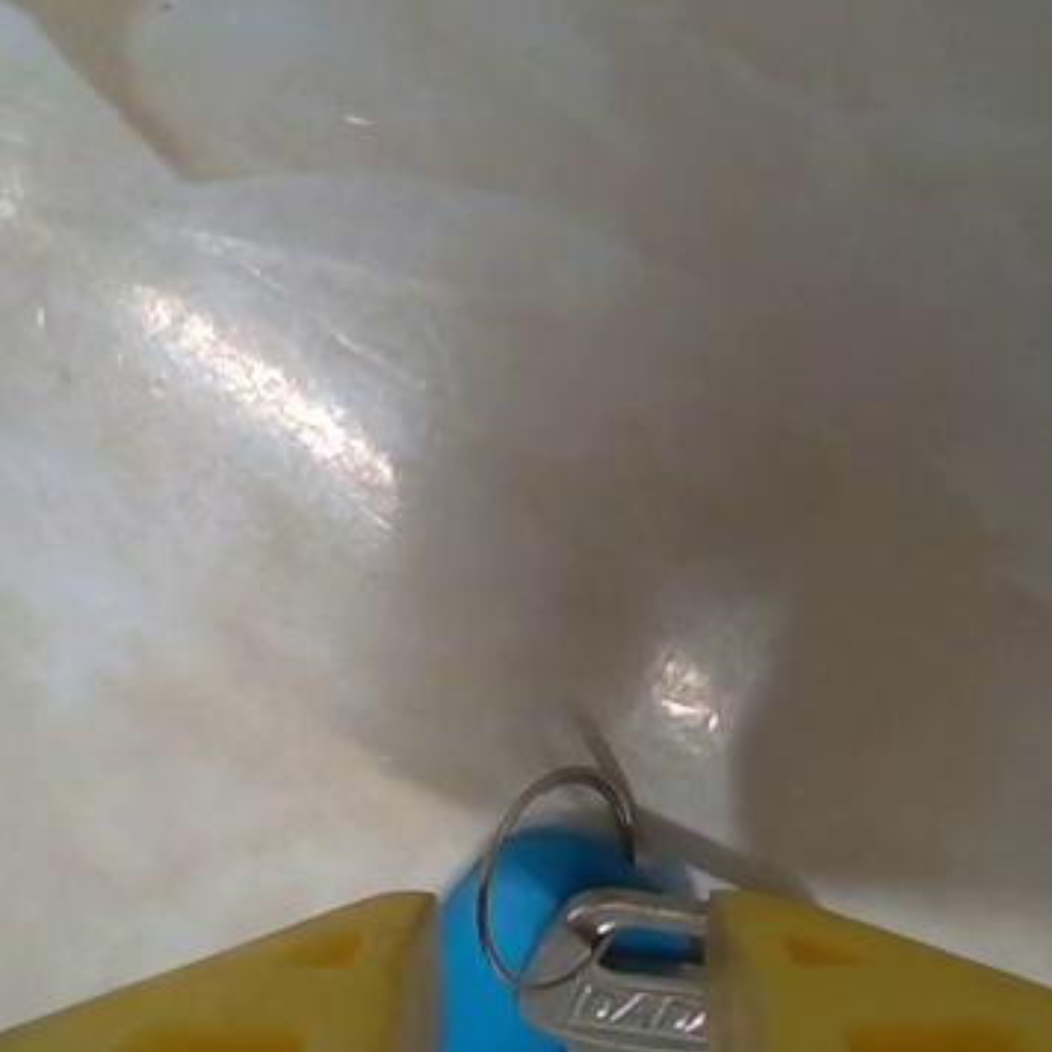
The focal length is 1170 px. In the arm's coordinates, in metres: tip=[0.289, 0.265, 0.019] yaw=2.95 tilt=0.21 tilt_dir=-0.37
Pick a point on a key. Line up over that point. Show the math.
Key: at (630, 1015)
Going straight down, the gripper lands at: (592, 884)
Offset right in the image ≈ 0.004 m
Offset up in the image ≈ -0.015 m
Image right, in the arm's axes = (cos(yaw), sin(yaw)) = (cos(2.95), sin(2.95)) = (-0.982, 0.190)
Image up, in the arm's axes = (-sin(yaw), cos(yaw)) = (-0.190, -0.982)
Move = offset right × image right + offset up × image up = 0.004 × (-0.982, 0.190) + (-0.015) × (-0.190, -0.982) = (-0.001, 0.015) m
Goal = tip + move = (0.289, 0.265) + (-0.001, 0.015) = (0.288, 0.280) m
Length of the move = √((-0.001)² + 0.015²) = 0.015 m
Lined up before the move (within 0.02 m)? 0.015 < 0.02, so yes
